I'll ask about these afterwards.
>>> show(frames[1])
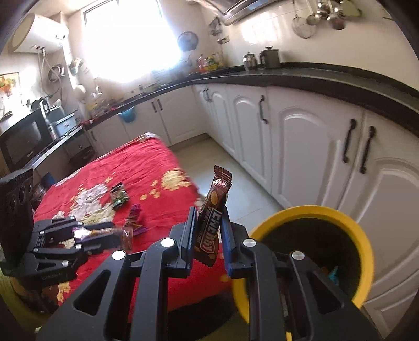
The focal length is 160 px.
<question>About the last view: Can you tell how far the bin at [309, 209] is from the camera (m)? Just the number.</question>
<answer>0.281</answer>
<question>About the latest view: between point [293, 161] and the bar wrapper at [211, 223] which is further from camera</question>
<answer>point [293, 161]</answer>
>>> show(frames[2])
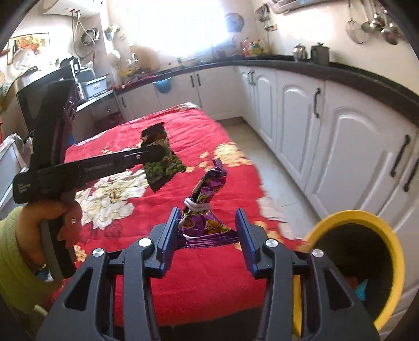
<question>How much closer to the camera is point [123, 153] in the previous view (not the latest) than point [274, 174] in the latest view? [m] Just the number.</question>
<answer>0.398</answer>
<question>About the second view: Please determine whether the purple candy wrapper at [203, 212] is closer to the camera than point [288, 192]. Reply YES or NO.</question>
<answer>YES.</answer>
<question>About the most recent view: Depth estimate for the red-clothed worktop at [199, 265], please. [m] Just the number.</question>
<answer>0.166</answer>
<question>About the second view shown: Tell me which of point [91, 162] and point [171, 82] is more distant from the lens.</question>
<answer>point [171, 82]</answer>
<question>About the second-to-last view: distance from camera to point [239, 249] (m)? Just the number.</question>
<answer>0.078</answer>
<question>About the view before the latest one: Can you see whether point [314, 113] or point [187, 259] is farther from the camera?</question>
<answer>point [314, 113]</answer>
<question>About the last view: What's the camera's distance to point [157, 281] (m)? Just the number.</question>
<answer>0.154</answer>
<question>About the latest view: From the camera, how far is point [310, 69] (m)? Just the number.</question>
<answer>0.428</answer>
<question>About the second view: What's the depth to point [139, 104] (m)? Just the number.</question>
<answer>1.479</answer>
